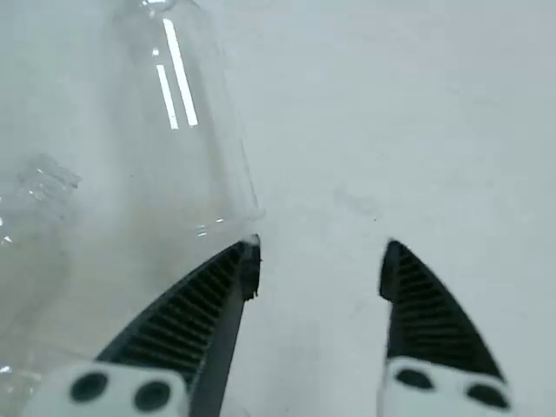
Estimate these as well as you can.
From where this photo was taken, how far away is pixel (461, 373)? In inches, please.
About 3.0 in.

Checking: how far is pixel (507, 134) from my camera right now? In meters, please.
About 0.221 m.

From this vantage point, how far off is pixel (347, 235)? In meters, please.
About 0.197 m.

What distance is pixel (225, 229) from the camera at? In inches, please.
About 7.4 in.

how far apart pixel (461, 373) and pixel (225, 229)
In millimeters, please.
About 130 mm.

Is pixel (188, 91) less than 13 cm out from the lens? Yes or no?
No.

